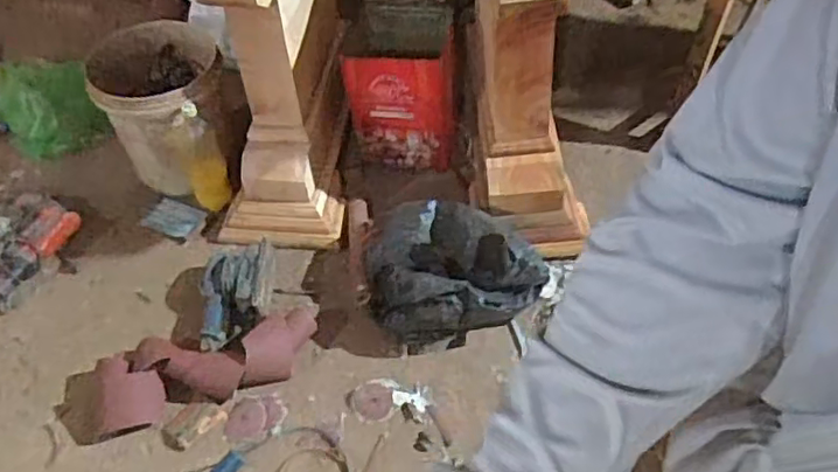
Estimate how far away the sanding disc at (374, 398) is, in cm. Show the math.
Edges: (350, 400), (392, 400)
True size ≈ 8.7 cm
Size in the image = 392 - 350 = 42 px
Focal length ≈ 710 px
Distance = focal length × true size / size in the image = 710 × 8.7 / 42 = 147.1 cm
